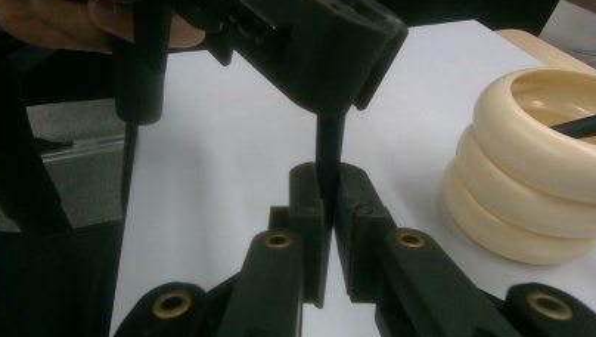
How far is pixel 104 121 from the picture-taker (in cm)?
149.4

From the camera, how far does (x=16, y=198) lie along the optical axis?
371mm

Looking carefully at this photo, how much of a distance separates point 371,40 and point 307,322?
0.176 metres

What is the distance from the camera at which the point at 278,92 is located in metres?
0.361

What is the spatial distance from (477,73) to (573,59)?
17.9cm

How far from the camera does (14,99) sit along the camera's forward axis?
308 millimetres

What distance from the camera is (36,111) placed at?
154.2 cm

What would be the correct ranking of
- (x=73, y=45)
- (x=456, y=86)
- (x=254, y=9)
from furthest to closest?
(x=456, y=86), (x=73, y=45), (x=254, y=9)

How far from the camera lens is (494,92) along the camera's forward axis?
0.192 meters

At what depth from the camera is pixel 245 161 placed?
285mm

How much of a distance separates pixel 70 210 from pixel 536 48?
139.4 cm

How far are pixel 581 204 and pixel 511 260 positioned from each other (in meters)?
0.066

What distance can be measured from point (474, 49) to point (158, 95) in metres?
0.422

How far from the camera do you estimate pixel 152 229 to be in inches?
9.33

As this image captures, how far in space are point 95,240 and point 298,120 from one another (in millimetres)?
278

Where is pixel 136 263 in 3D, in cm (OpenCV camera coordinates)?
(-11.1, 6.6, 21.9)

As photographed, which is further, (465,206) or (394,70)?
(394,70)

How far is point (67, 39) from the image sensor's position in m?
0.160

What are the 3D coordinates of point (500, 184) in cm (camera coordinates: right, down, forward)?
(12.0, 0.9, 19.1)

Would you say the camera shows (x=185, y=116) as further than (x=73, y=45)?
Yes

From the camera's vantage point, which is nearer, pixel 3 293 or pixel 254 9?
pixel 254 9

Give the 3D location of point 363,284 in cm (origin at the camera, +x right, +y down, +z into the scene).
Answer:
(1.6, 2.8, 7.9)

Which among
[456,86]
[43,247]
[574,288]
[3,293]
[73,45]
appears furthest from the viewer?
[456,86]
